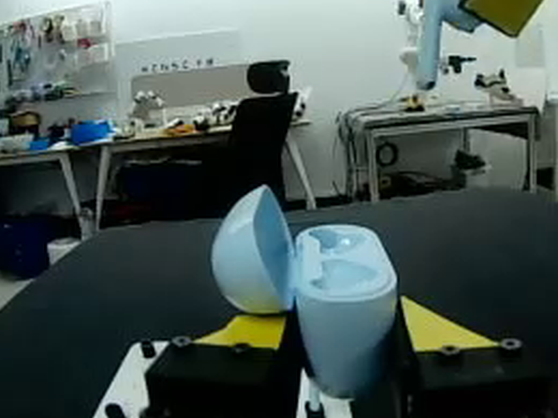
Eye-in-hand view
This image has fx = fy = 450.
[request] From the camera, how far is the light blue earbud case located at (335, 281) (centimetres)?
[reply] about 10.6 centimetres
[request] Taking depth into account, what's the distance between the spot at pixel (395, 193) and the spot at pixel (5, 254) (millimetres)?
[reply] about 2531 millimetres
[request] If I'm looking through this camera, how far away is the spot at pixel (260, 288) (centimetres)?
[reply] about 10.5 centimetres
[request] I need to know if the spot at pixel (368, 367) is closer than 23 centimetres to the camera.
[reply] yes
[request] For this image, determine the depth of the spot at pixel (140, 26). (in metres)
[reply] about 2.925 metres
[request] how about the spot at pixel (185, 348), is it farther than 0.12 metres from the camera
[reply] no
